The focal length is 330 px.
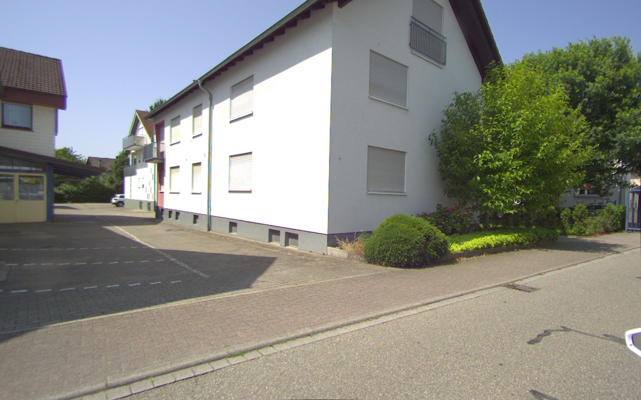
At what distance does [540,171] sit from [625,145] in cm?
1329

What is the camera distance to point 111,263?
7673 mm

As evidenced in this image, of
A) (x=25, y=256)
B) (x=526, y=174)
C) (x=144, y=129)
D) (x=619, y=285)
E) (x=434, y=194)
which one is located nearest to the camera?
(x=619, y=285)

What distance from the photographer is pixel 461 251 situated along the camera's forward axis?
8.51m

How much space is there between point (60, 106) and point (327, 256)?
1688cm

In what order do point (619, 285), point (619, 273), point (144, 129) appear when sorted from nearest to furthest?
point (619, 285)
point (619, 273)
point (144, 129)

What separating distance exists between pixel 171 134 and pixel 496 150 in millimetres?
17256

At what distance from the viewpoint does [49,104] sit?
53.9 feet

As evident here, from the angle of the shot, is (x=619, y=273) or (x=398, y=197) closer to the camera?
(x=619, y=273)

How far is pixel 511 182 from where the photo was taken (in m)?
10.4

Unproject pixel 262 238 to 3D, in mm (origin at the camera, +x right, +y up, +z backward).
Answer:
(-2082, -1208, -11362)

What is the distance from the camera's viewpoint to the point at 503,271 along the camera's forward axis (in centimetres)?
699

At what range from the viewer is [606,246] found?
35.8 ft

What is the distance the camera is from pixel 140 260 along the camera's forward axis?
8064 mm

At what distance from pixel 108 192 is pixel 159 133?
41992 millimetres

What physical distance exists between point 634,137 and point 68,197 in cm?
6583

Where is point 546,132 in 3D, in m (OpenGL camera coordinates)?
(7.67, 2.30, -11.26)

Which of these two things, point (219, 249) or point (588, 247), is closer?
point (219, 249)

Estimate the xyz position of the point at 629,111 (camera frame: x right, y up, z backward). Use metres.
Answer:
(17.10, 4.85, -18.31)

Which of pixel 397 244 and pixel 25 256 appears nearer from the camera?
pixel 397 244

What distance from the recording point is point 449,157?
10938 mm

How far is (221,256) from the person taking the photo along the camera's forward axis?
28.1ft

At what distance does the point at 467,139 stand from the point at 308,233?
5.66 m
